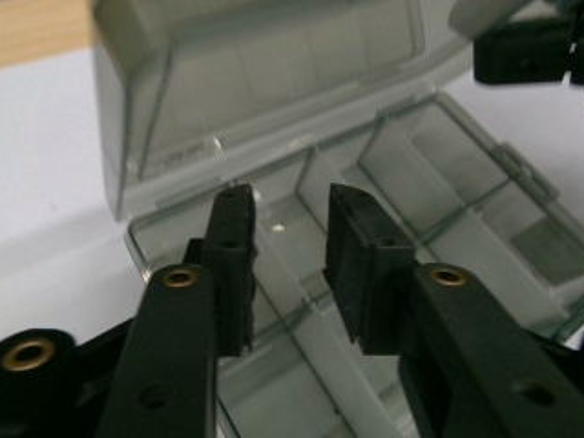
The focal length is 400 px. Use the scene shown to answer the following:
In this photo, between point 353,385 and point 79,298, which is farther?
point 79,298

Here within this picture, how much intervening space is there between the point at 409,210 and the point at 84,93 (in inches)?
8.12

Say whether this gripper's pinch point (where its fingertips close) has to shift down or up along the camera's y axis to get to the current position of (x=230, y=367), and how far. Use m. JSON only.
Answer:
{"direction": "down", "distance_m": 0.061}

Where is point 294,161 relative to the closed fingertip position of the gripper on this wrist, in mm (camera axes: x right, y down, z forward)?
(-1, -35, 84)

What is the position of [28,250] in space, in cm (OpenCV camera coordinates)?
(-12.8, 1.6, 18.2)

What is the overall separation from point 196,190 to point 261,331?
0.237 feet

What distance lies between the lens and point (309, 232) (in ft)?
0.715

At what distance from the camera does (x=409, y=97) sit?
0.743ft

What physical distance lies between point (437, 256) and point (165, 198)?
0.147 m

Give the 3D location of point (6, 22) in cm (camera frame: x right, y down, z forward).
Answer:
(-21.2, -14.6, 27.6)

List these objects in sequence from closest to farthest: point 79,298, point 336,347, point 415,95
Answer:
1. point 336,347
2. point 79,298
3. point 415,95

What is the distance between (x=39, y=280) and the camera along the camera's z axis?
0.177 m

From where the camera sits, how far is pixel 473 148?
0.740 ft

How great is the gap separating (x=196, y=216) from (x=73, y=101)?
13.2cm

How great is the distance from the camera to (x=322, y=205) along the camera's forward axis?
0.699 feet

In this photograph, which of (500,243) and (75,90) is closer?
(500,243)

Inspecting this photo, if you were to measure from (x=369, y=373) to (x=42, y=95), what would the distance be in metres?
0.241

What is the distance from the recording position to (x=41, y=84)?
0.757 ft

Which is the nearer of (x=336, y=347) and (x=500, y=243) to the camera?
(x=336, y=347)

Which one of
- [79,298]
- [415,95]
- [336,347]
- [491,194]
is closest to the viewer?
[336,347]

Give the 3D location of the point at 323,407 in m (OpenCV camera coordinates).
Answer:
(0.014, 0.084, 0.177)

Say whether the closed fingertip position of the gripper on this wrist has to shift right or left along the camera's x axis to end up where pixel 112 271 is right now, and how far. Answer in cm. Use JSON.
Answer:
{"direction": "left", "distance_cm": 9.0}

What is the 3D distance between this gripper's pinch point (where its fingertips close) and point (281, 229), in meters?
0.103

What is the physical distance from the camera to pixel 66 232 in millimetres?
191

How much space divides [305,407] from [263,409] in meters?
0.019

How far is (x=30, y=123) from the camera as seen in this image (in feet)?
0.709

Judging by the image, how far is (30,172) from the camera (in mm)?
202
